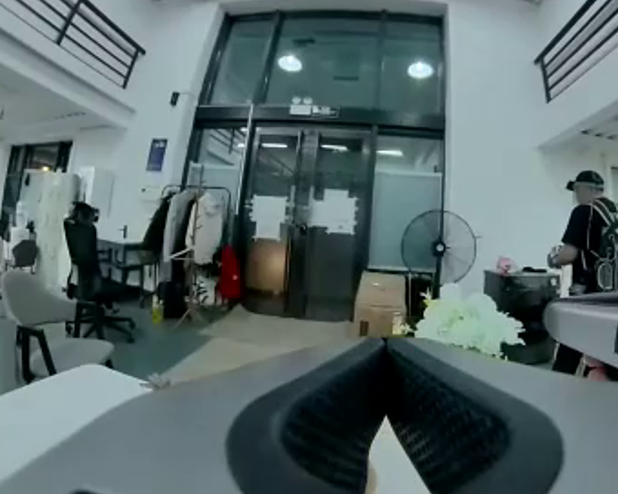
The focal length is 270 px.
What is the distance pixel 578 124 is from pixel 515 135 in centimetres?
89.5

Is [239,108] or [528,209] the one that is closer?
[528,209]

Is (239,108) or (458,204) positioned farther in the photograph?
(239,108)

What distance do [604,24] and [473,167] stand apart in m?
2.272

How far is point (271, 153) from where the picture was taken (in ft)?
12.198

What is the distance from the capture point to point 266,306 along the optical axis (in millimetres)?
3811

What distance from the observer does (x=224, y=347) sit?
8.820 ft

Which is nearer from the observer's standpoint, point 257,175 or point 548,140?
point 548,140

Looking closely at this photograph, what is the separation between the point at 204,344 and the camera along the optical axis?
8.936 feet

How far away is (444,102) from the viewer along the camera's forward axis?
3182mm

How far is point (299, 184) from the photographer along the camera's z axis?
3.636 m

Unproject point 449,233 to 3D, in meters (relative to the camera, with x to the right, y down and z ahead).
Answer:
(1.633, -0.127, 2.946)

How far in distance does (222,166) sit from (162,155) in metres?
0.889

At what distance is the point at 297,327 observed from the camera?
11.116 ft

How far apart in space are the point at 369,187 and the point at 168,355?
9.267 feet

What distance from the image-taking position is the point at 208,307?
139.72 inches

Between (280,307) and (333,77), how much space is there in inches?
131.25

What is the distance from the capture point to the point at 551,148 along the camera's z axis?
2532mm

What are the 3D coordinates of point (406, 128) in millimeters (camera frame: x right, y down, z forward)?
(1248, -1581, 3264)

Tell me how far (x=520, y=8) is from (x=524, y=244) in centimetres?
382.5

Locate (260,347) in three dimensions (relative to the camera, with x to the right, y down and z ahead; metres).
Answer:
(-0.491, 0.993, 2.777)
